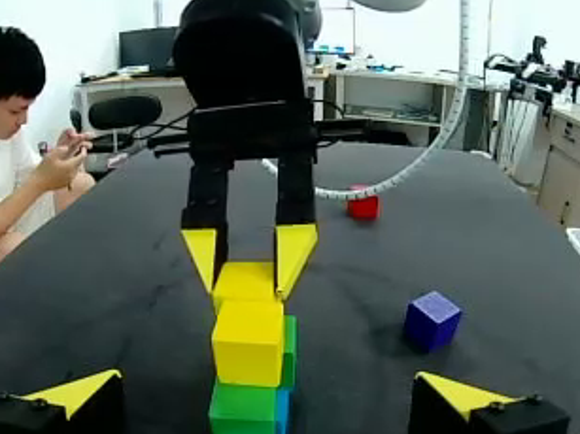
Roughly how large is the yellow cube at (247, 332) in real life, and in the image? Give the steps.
Actual span ~ 4.1 cm
Edge pixels: (247, 300), (247, 383)
Apparent span = 383 - 300 = 83 px
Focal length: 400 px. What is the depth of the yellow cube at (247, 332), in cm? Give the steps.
Depth = focal length * actual span / apparent span = 400 * 4.1 / 83 = 19.8 cm
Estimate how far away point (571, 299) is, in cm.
31.2
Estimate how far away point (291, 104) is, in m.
0.229
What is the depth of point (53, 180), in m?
0.922
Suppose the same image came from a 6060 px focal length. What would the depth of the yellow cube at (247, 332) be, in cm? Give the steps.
Depth = focal length * actual span / apparent span = 6060 * 4.1 / 83 = 299.3 cm
